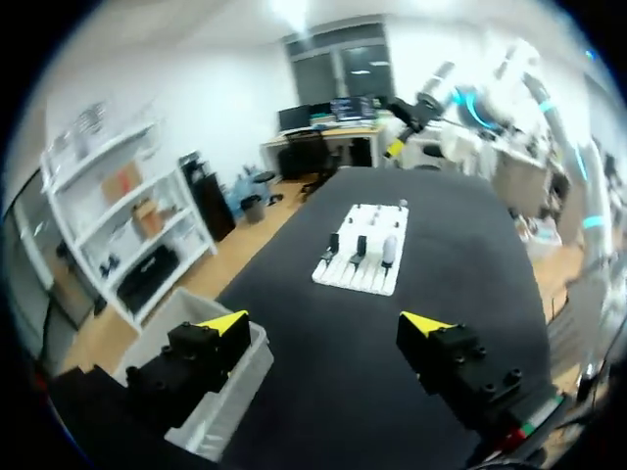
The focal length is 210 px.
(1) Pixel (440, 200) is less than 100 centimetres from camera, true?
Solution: yes
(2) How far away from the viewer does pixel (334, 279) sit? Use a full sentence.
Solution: Pixel (334, 279) appears at a camera distance of 38.2 centimetres.
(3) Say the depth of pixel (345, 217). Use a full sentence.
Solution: In camera coordinates, pixel (345, 217) has a depth of 56.5 centimetres.
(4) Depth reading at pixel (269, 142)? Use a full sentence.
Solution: Pixel (269, 142) is at a depth of 265.6 centimetres.
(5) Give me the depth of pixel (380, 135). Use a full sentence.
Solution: Pixel (380, 135) lies at roughly 237.9 centimetres from the camera.
